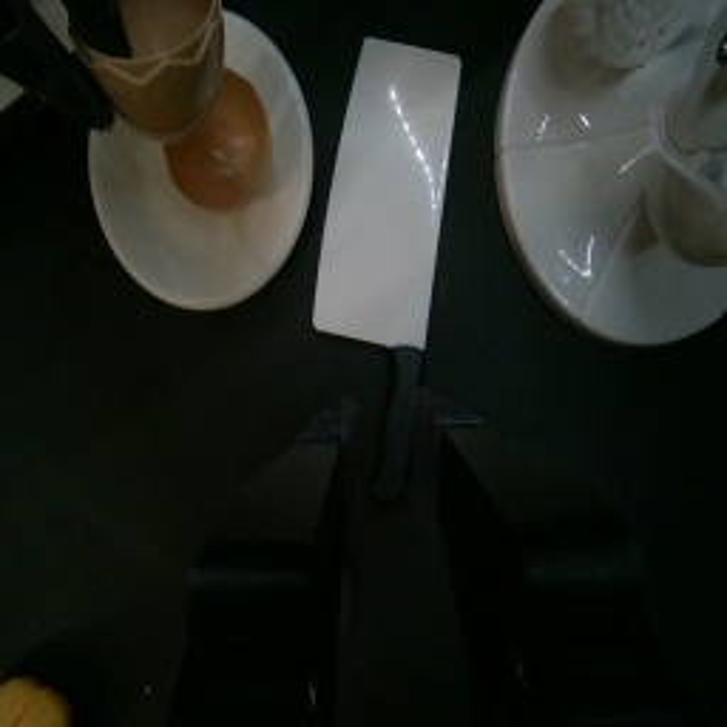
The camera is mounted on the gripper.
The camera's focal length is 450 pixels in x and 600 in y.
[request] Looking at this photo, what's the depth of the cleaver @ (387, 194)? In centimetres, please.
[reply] approximately 20.9 centimetres
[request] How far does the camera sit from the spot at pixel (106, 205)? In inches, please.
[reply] approximately 7.8 inches
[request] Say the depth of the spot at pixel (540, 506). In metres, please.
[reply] approximately 0.080 metres
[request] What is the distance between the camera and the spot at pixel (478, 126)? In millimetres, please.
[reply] approximately 211 millimetres
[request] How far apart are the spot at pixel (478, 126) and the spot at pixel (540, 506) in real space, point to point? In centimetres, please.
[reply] approximately 16.9 centimetres
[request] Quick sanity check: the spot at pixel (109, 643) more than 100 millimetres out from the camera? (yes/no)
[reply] yes
